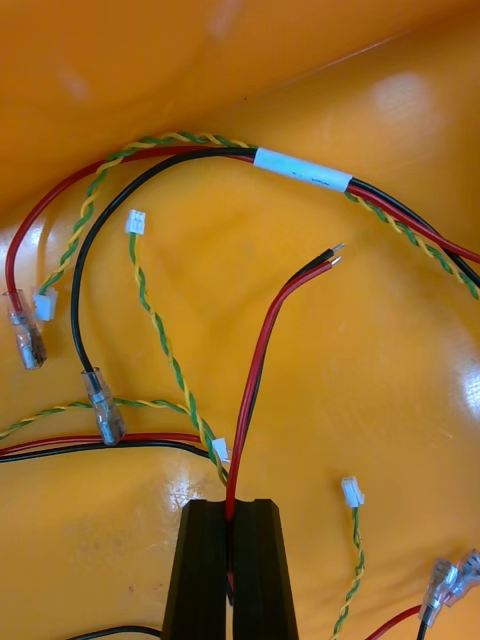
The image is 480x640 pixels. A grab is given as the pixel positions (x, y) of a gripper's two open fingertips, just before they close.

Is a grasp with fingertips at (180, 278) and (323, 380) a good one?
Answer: Yes

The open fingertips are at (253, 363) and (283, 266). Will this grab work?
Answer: No

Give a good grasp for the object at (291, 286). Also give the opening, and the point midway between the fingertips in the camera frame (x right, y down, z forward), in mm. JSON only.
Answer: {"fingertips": [[234, 274], [318, 330]], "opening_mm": 29, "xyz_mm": [13, -4, 108]}

